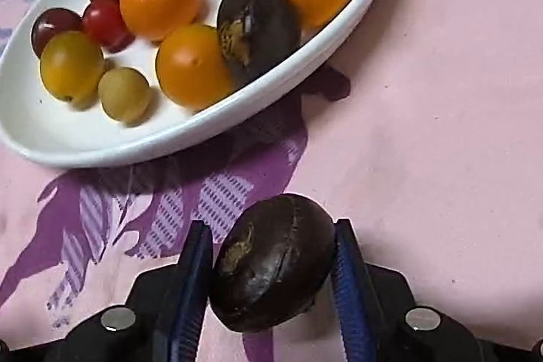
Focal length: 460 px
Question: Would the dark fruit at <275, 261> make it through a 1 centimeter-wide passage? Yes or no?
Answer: No.

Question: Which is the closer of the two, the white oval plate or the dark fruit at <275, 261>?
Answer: The dark fruit.

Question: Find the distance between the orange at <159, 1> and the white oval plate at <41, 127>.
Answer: 9.8 centimeters.

